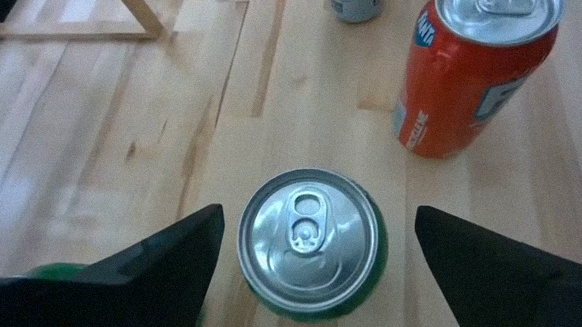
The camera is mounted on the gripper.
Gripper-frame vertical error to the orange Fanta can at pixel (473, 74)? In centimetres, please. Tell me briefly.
About 4.9 centimeters up.

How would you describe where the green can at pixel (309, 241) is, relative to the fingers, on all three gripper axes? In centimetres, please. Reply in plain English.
Should be 0.4 centimeters to the left, 0.9 centimeters down and 0.2 centimeters back.

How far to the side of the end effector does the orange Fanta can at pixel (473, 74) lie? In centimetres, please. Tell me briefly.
Just about 7.7 centimeters to the right.

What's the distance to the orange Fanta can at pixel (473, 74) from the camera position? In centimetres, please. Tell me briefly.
About 14.2 centimeters from the camera.

